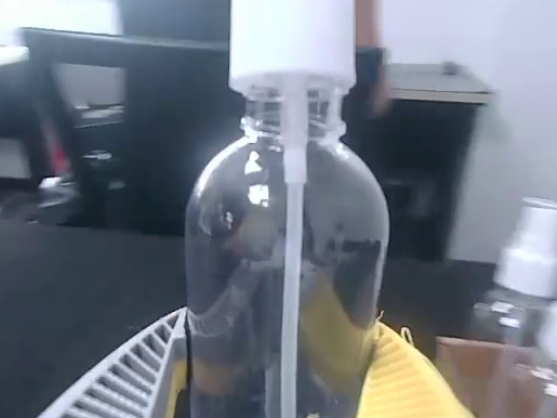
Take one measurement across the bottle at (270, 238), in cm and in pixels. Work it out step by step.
Physical span ≈ 4.2 cm
Edge pixels: (186, 238), (387, 238)
Span in pixels = 387 - 186 = 201 px
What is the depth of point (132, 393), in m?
0.095
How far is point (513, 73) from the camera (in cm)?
143.6
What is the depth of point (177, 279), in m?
0.438
